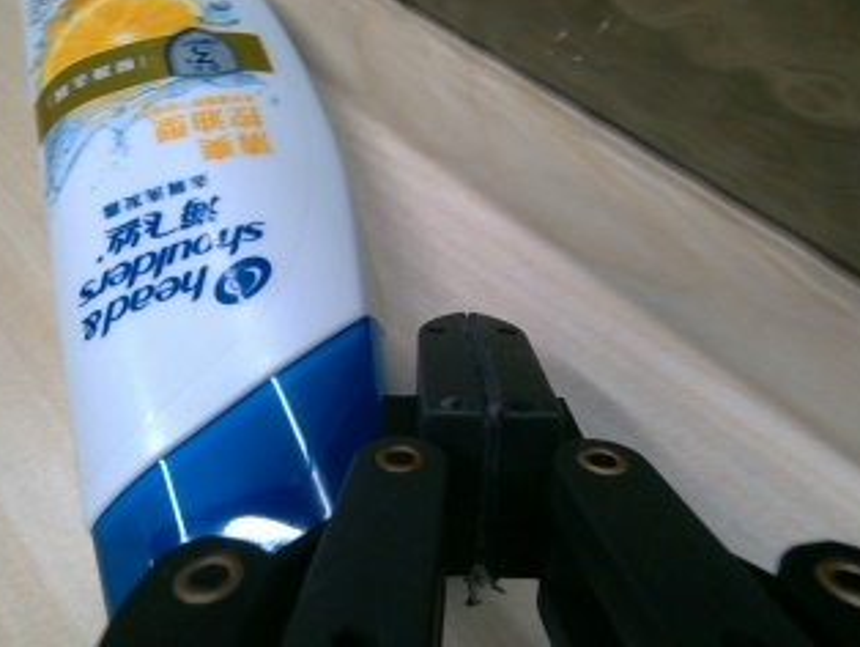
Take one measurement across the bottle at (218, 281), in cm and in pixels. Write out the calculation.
Physical size ≈ 6.0 cm
Edges: (59, 302), (361, 264)
Apparent size = sqrt((361 - 59)^2 + (302 - 264)^2) = 304 px
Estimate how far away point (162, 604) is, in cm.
5.2
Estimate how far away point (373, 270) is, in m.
0.134
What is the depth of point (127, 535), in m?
0.079
